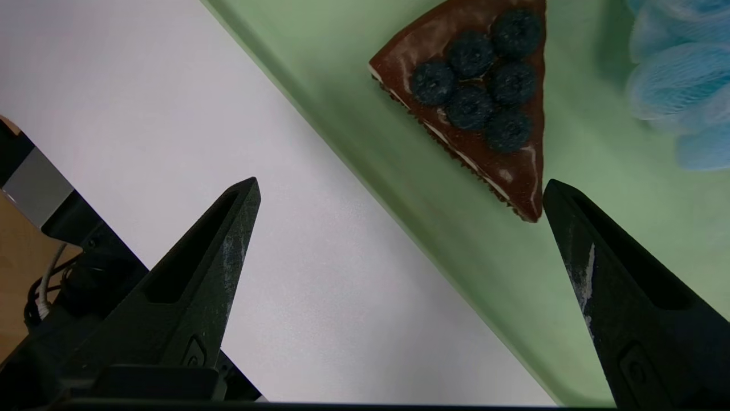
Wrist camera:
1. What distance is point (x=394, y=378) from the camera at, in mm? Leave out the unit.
214
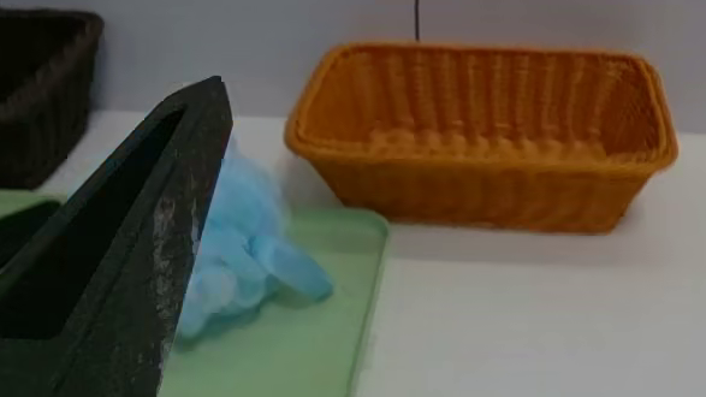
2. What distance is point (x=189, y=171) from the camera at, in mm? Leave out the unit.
107
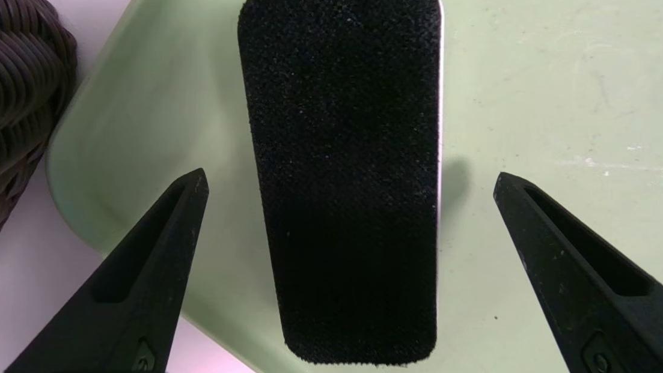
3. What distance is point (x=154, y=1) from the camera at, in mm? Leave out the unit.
133
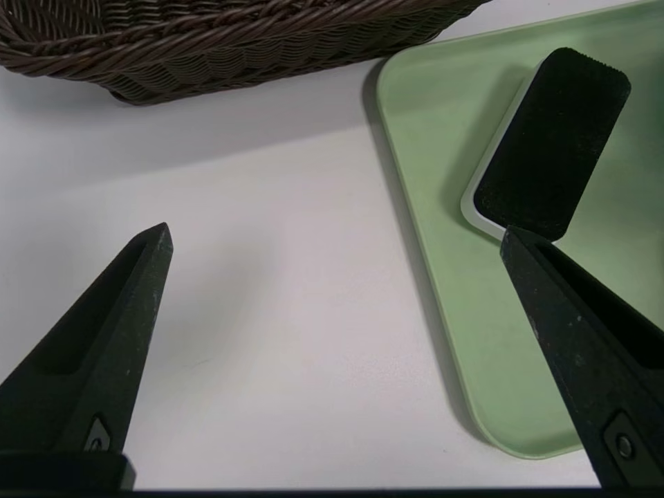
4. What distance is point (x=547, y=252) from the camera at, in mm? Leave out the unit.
112
